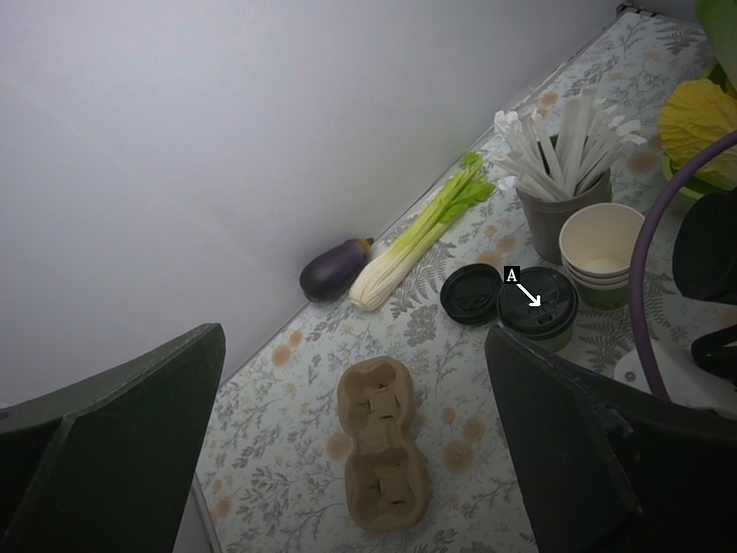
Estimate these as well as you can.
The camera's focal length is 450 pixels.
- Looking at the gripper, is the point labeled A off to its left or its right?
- Confirmed: right.
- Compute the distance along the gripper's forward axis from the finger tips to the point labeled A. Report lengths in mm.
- Approx. 226 millimetres.
